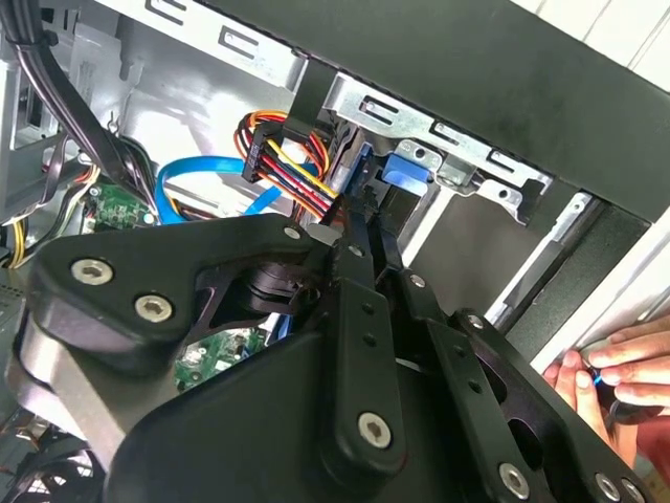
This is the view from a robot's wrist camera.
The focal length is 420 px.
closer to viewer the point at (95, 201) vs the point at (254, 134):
point at (254, 134)
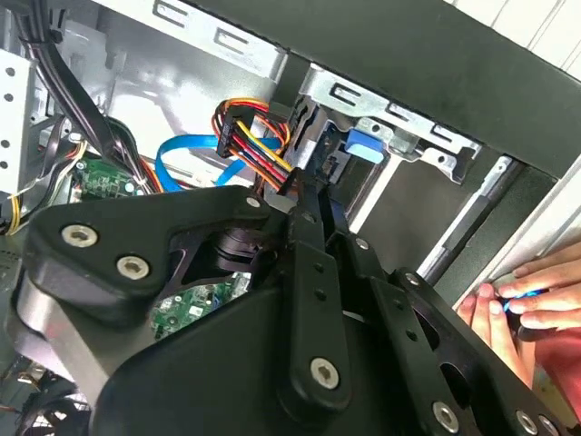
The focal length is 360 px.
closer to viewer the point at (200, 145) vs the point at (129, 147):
point at (200, 145)
